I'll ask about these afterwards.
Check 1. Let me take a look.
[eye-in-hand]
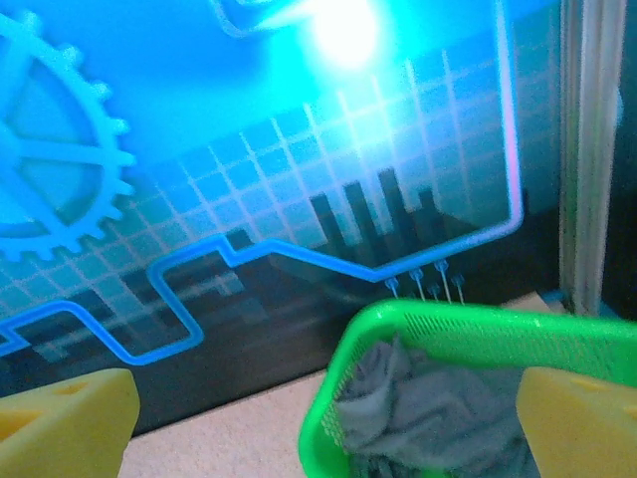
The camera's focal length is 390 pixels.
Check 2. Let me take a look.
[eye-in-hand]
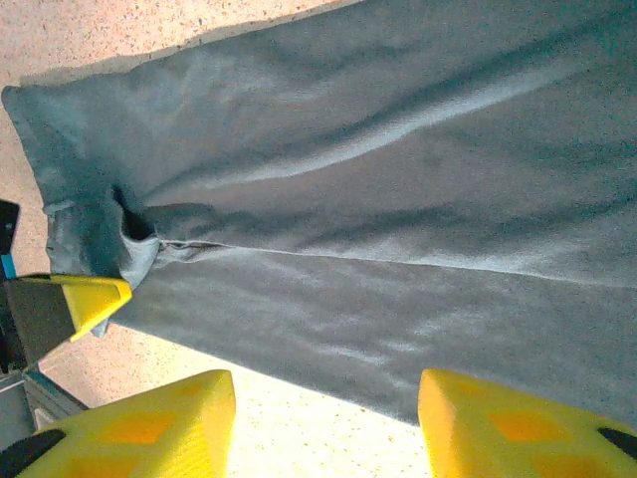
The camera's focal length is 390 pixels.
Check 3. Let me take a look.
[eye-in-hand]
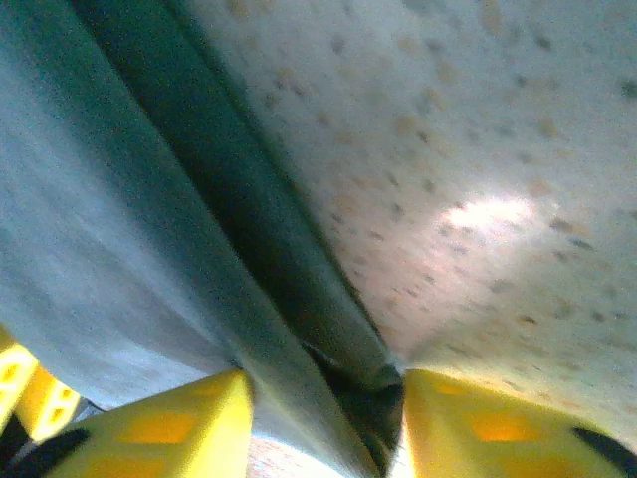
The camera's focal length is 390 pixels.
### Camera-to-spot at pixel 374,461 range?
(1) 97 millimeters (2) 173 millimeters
1

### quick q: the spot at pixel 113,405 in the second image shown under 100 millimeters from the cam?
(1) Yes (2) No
1

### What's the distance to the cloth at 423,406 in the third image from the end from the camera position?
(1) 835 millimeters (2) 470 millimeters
2

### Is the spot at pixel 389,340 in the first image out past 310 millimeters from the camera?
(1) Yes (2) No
1

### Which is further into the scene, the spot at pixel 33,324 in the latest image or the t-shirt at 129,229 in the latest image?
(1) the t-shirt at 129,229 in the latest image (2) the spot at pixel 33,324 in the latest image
2

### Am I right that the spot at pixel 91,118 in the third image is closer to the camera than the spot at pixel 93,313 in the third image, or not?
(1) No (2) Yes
2

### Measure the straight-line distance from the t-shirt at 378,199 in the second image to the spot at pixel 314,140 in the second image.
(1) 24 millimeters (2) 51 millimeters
2

